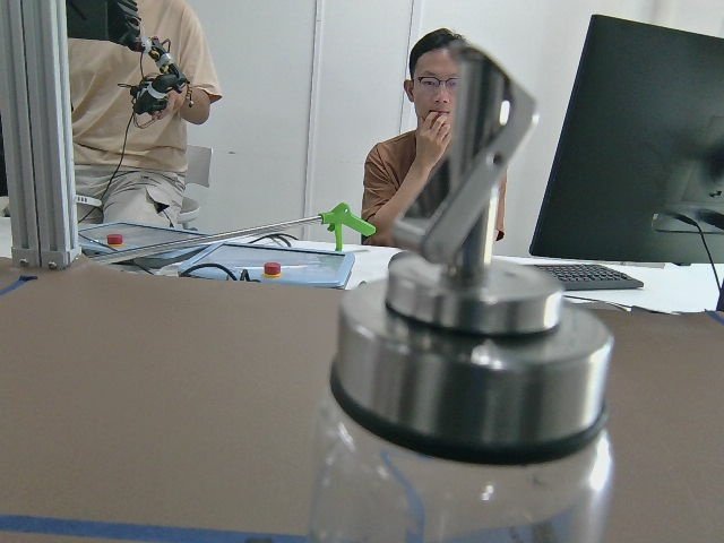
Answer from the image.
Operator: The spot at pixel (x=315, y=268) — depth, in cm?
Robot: 97.6 cm
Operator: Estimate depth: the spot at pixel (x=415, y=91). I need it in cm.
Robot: 152.3 cm
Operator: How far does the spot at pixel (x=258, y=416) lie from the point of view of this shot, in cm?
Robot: 35.5 cm
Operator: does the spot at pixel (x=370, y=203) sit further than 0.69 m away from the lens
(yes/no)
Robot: yes
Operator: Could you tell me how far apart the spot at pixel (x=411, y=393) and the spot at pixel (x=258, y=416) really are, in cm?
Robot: 29.5 cm
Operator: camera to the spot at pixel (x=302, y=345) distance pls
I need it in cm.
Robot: 47.2 cm
